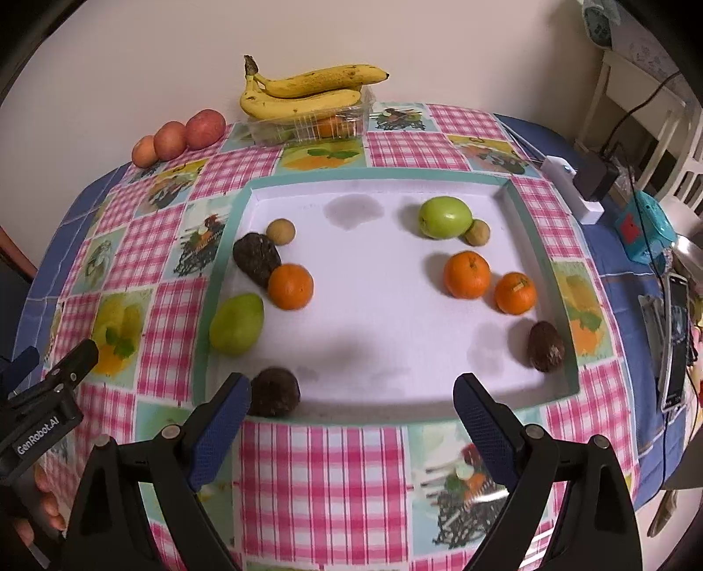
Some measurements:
Prompt: How far from the camera would you say the spot at pixel (352, 365) is?
Response: Approximately 0.193 m.

Prompt: How far are the spot at pixel (485, 200) and the spot at pixel (181, 401) from each other?
Response: Just about 0.360 m.

Prompt: Range to the spot at pixel (493, 465)?
Response: About 0.067 m from the camera.

Prompt: Distance of the spot at pixel (450, 134) from the lens?
Response: Somewhere near 0.340 m.

Prompt: Is distance camera to the spot at pixel (485, 200) smaller than 0.4 m?
Response: yes

